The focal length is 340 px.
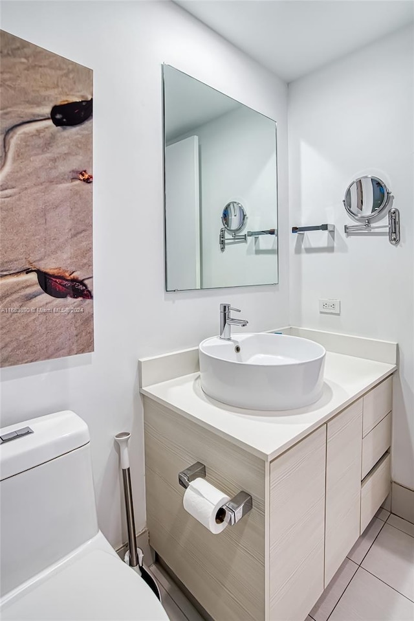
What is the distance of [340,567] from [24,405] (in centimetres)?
139

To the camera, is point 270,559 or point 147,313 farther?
point 147,313

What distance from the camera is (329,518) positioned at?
1.17 metres

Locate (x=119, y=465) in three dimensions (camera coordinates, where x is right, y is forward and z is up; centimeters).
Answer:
(-33, 129, -59)

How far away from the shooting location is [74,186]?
3.64 feet

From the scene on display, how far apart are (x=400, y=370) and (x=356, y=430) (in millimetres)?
486

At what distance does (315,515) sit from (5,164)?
1422mm

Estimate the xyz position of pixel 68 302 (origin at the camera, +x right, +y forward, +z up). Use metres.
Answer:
(-0.45, 1.11, 0.03)

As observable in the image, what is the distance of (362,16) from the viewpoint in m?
1.44

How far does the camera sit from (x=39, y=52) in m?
1.02

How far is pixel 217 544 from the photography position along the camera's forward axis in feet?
3.51

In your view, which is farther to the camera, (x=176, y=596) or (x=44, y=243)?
(x=176, y=596)

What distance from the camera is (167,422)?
4.05 ft

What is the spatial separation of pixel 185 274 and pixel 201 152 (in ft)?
1.85

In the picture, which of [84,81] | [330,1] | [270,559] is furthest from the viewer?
[330,1]

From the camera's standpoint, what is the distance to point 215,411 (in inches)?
44.4

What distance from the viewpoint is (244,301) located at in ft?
5.74

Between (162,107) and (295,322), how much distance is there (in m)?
1.31

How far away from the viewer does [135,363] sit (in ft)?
4.33

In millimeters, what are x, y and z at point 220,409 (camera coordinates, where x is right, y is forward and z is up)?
(47, 1144, -335)

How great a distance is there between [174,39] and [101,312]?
1.15m

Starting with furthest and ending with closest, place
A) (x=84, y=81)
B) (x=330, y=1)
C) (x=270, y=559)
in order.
(x=330, y=1), (x=84, y=81), (x=270, y=559)

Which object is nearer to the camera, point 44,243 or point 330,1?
point 44,243
